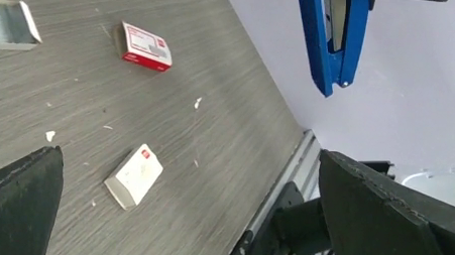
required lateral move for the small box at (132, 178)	Left.
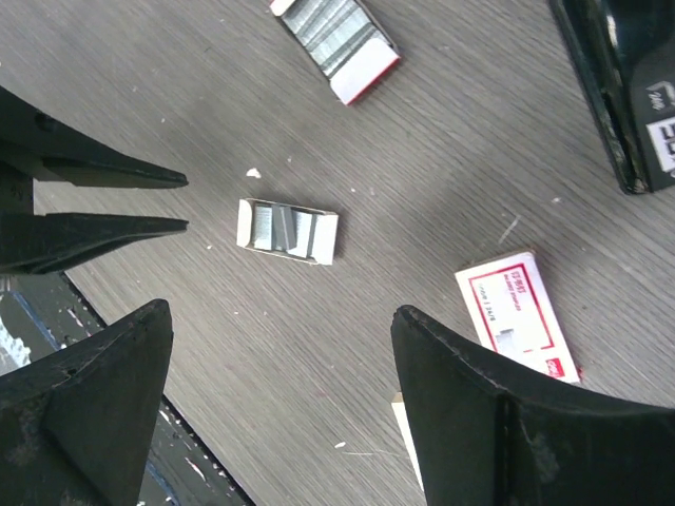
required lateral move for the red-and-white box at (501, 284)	Right.
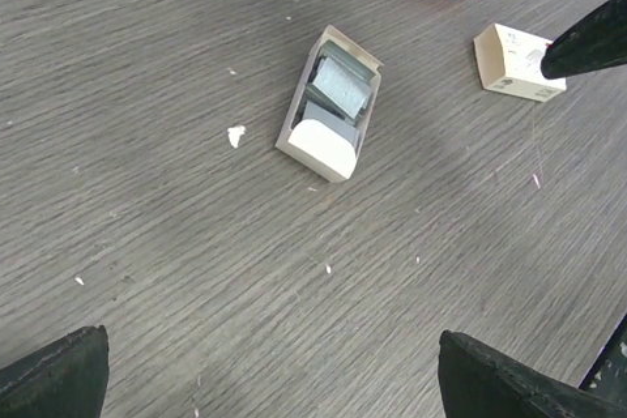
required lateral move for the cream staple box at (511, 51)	Right.
